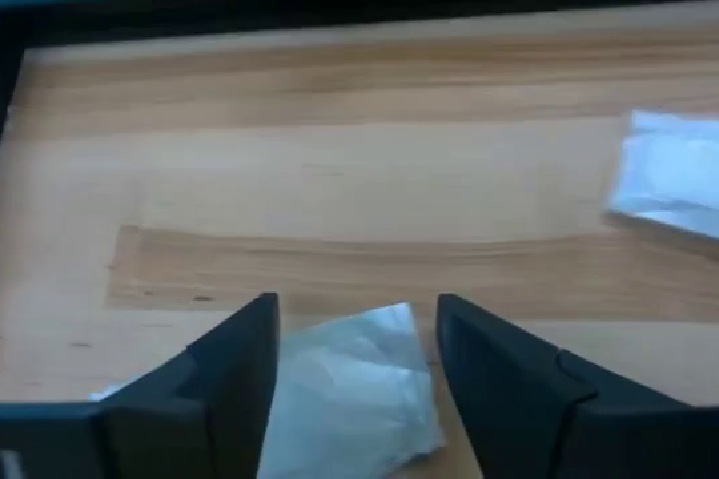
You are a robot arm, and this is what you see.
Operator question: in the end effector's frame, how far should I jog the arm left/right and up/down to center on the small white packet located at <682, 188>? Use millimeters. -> right: 82 millimeters, then up: 31 millimeters
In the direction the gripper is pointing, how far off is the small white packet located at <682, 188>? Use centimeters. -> approx. 1.2 centimeters
